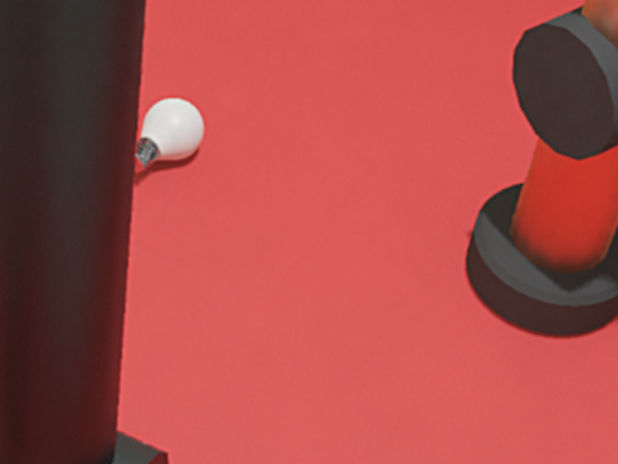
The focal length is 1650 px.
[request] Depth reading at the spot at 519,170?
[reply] 106.9 cm or so.
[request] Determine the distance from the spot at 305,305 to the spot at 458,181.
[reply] I get 14.8 cm.
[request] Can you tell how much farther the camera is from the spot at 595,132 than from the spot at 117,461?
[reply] I'd say 22.2 cm.
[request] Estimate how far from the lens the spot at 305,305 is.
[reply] The spot at 305,305 sits about 97.2 cm away.
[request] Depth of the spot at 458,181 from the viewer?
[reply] The spot at 458,181 sits about 105.6 cm away.
